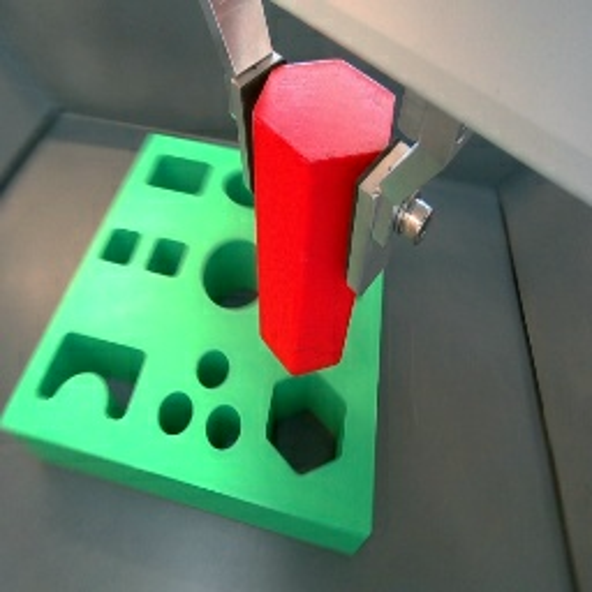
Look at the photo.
In this image, the depth of the surface at (389, 542) is roughly 24.0cm.
Behind the surface at (119, 519), at a greater camera distance, sits the surface at (91, 33), by 13.9cm.
The surface at (181, 498) has a depth from the camera of 23.3cm.
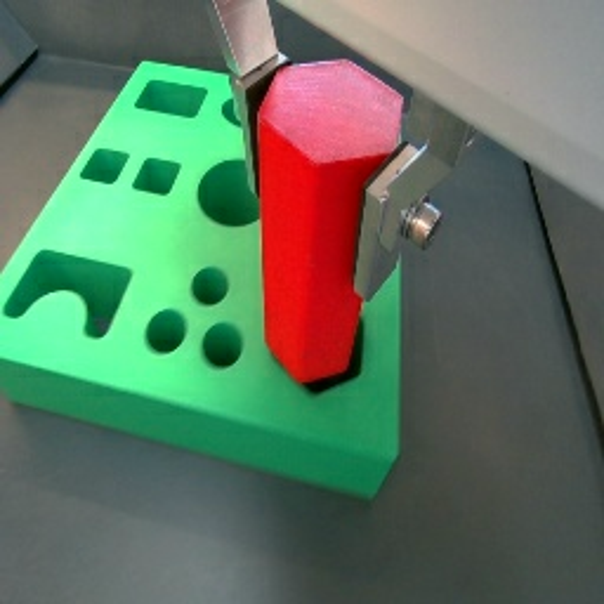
In this image, the depth of the surface at (532, 291) is roughly 28.7cm.
Behind the surface at (253, 333), at a greater camera distance, sits the surface at (140, 123), by 8.1cm.
The surface at (74, 421) has a depth from the camera of 22.1cm.
